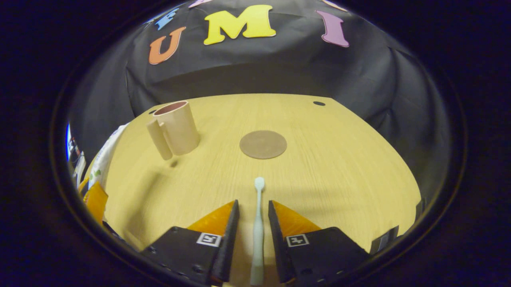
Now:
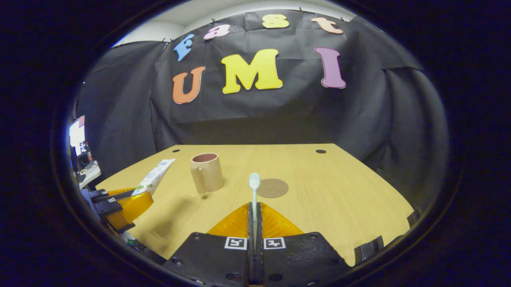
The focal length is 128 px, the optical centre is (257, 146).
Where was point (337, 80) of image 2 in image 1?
[340, 39]
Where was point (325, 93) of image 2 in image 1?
[325, 47]
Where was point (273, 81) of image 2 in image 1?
[264, 30]
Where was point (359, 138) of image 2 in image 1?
[359, 98]
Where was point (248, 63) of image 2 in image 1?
[236, 16]
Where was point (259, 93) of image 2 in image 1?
[247, 41]
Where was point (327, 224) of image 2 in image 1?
[345, 199]
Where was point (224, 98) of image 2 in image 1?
[205, 49]
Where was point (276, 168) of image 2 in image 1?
[268, 119]
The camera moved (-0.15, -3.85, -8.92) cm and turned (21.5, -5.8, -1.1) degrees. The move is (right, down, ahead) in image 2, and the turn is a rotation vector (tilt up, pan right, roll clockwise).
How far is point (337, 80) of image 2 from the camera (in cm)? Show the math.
Match in image 1: (340, 39)
Lens distortion: too large to triangulate
Estimated depth ≈ 50.7 cm
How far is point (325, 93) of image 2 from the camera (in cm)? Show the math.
Match in image 1: (325, 47)
Lens distortion: too large to triangulate
Estimated depth ≈ 55.9 cm
